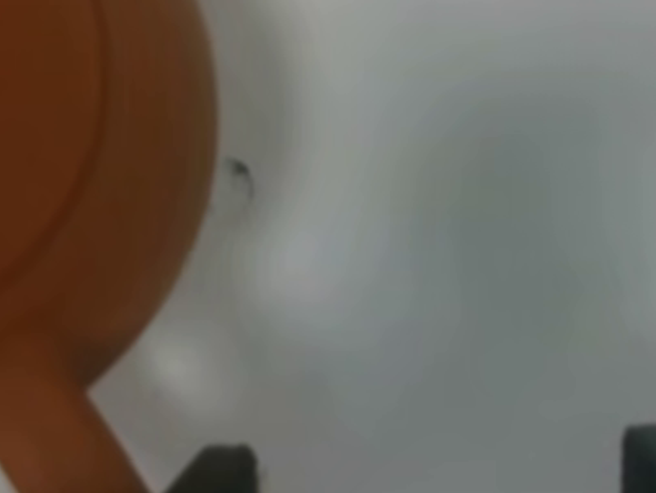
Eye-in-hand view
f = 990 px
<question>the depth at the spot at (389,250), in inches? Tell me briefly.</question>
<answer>7.7 in from the camera.</answer>
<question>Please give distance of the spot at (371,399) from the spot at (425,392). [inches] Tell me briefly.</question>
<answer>About 0.5 in apart.</answer>
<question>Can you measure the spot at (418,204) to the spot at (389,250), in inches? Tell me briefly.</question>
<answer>It comes to 0.4 in.</answer>
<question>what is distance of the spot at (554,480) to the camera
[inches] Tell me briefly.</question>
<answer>8.3 in, roughly.</answer>
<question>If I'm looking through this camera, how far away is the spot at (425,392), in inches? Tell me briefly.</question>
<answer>Depth: 7.8 in.</answer>
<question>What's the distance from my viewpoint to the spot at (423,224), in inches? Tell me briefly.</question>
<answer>I'd say 7.8 in.</answer>
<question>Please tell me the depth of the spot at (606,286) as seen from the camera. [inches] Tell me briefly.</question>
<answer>I'd say 8.6 in.</answer>
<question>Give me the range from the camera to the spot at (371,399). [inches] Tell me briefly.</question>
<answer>7.6 in from the camera.</answer>
